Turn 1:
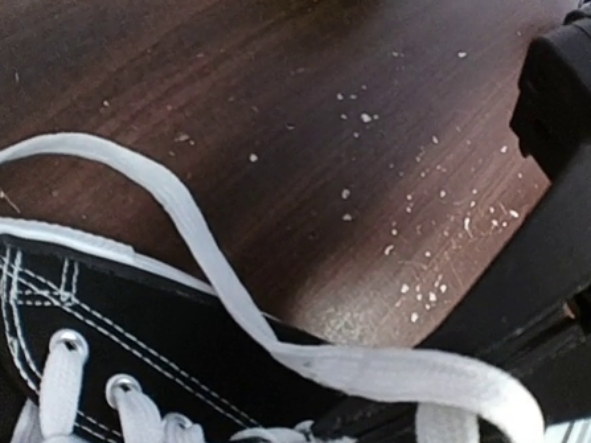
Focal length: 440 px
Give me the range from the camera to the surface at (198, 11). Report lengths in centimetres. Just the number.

16.6

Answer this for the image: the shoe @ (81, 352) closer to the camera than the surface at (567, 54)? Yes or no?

no

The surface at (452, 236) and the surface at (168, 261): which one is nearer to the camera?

surface at (168, 261)

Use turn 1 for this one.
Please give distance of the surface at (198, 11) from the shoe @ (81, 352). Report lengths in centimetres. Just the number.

13.7

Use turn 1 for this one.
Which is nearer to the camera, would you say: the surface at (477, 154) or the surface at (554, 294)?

surface at (554, 294)

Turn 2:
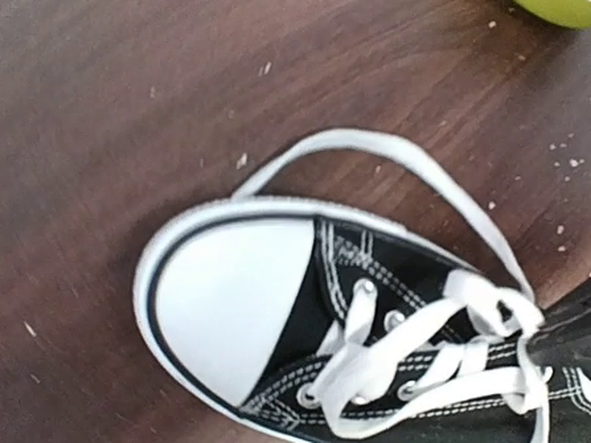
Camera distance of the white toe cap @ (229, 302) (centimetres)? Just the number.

14.2

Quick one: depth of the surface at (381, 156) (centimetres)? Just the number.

19.7

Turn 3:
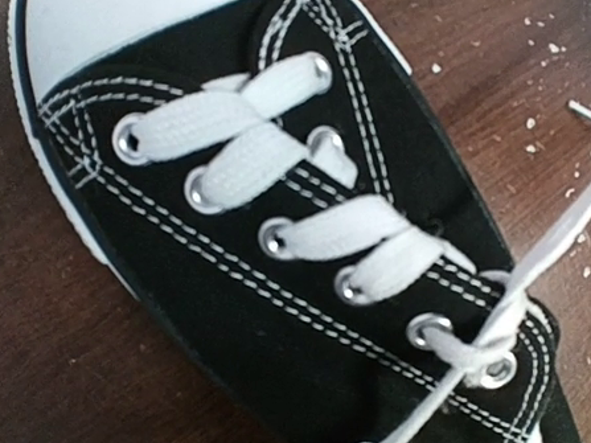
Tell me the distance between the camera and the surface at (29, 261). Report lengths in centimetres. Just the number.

10.8

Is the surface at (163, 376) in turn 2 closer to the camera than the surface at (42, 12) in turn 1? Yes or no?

no

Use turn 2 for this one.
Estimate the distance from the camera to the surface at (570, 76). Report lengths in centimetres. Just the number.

21.7

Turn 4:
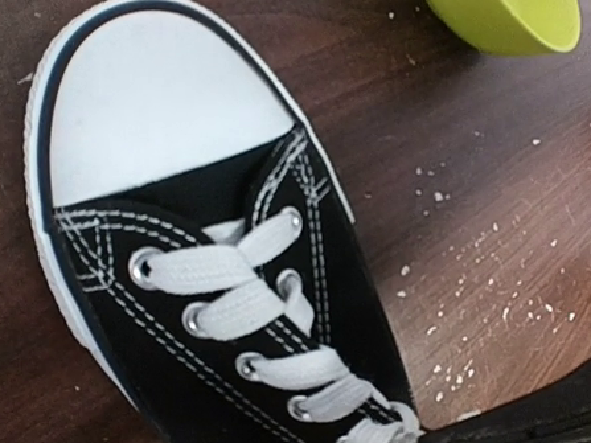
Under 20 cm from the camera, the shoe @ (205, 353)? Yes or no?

yes

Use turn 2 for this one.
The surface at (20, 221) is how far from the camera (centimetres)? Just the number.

18.1

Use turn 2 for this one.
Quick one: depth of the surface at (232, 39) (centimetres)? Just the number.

20.5

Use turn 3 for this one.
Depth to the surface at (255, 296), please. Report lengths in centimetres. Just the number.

8.3

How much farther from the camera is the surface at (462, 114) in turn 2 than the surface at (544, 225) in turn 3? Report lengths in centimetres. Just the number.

6.4

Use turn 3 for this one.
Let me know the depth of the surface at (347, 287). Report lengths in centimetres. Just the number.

8.1

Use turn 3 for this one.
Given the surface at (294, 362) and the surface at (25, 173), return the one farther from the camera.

surface at (25, 173)

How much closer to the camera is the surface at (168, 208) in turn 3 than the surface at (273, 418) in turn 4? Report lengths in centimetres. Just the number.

2.8

